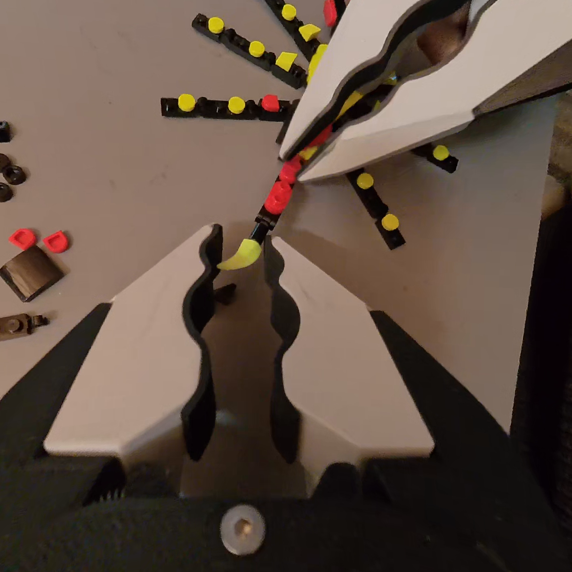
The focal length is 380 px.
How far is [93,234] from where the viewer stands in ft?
0.493

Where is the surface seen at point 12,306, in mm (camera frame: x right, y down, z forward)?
(-103, 7, 134)

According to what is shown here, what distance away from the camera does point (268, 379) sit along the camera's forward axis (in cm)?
15.7

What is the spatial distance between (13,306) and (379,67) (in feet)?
0.539

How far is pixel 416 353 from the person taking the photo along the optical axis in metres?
0.086

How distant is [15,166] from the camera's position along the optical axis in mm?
144

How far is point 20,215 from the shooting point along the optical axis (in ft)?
0.469

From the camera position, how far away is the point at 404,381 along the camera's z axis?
0.261 feet

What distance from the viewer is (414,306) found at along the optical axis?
187 mm

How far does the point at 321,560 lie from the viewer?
1.95 inches

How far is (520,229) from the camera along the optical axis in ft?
0.723

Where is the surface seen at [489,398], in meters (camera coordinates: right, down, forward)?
(0.091, 0.050, 0.185)

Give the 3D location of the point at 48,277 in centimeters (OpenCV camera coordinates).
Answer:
(-9.1, -0.3, 13.6)
